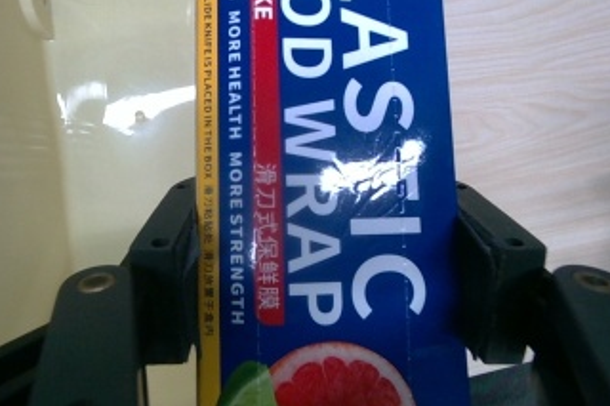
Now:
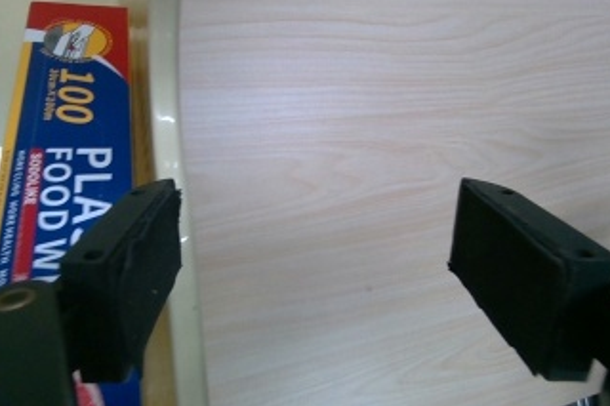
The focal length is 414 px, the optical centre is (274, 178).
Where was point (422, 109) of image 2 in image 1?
[463, 78]
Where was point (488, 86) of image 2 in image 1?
[532, 52]
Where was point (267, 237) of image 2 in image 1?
hidden
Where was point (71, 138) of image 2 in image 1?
moved
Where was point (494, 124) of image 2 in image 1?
[536, 88]
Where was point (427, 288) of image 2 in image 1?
hidden
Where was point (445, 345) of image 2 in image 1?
hidden
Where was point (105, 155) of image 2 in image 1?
moved
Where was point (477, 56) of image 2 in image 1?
[521, 23]
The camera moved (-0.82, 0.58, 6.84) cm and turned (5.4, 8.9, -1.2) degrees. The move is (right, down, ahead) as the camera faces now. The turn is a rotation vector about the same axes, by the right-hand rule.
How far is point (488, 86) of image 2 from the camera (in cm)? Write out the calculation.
Same point in image 1: (532, 52)
Lens distortion: small
Corrected for the turn = (532, 52) rotated by (-5.4, -8.9, 1.2) degrees = (447, 106)
Parallax in x = 447 - 488 = -41 px
Pixels from centre = 447 - 274 = 173 px
Depth = (focal length * move right - pixels from centre * move ahead) / parallax = (414 * (-0.82) - 173 * 6.84) / (-41) = (-339.48 - 1183.32) / (-41) = -1522.8 / (-41) = 37.1 cm
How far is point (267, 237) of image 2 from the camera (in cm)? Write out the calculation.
Same point in image 1: hidden, so can't triangulate
Depth by eye: about 30.5 cm
